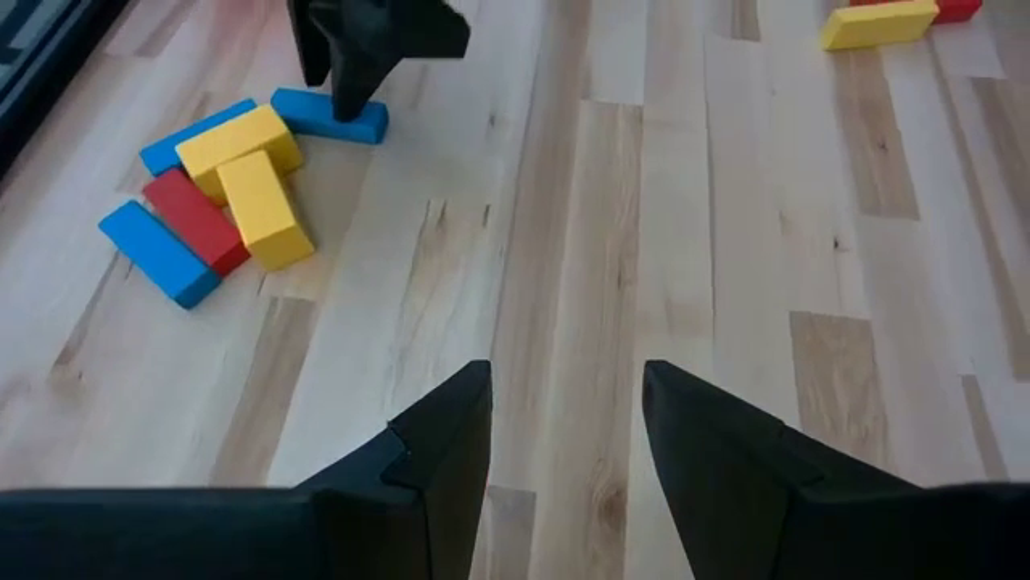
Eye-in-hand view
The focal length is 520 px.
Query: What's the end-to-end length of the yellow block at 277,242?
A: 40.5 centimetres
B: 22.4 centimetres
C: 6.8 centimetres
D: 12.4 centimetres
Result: C
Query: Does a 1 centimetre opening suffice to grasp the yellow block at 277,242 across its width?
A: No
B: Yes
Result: A
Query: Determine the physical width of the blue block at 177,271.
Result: 2.5 centimetres
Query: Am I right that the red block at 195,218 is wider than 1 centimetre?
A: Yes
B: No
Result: A
